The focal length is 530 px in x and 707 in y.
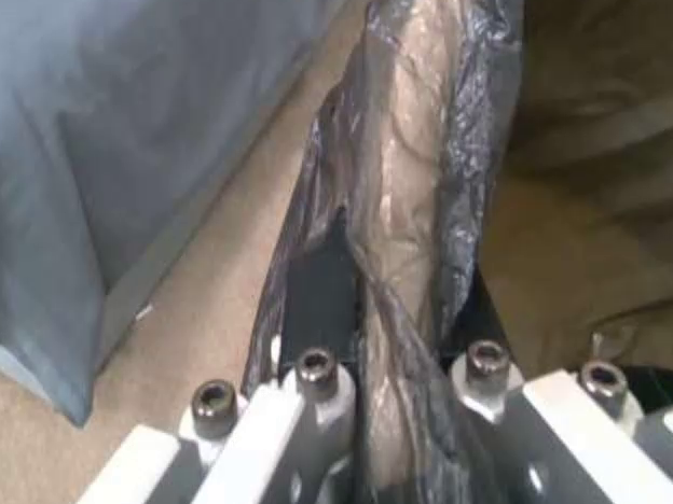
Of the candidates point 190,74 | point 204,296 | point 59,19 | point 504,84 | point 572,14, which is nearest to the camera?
point 504,84

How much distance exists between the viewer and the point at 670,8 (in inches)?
7.91

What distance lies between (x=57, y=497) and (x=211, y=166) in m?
0.31

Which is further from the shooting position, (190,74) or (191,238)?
(191,238)

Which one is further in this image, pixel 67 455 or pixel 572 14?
pixel 67 455

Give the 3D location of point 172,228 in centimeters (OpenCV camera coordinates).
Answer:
(-19.8, -2.1, 63.5)

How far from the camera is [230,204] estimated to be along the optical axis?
754mm

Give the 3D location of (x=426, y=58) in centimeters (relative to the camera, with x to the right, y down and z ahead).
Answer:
(2.2, -3.5, 12.9)

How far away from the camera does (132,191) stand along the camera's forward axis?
0.50 metres

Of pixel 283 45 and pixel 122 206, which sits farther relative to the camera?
pixel 283 45

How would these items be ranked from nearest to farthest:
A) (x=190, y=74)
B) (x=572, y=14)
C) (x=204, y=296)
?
(x=572, y=14), (x=190, y=74), (x=204, y=296)

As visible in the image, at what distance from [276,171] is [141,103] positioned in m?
0.31

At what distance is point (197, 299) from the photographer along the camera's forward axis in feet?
2.20

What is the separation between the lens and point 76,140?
427 mm

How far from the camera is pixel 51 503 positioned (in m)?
0.55

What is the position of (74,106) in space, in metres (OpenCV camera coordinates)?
(-0.213, -0.089, 0.424)

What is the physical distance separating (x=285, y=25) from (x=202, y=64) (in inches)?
6.43

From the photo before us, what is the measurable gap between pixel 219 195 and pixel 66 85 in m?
0.35

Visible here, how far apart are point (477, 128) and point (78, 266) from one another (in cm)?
40.1

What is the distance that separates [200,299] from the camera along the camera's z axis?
67.1 cm

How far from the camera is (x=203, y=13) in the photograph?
0.54m

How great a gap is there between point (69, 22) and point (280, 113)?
17.32 inches

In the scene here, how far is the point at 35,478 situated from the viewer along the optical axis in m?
0.56
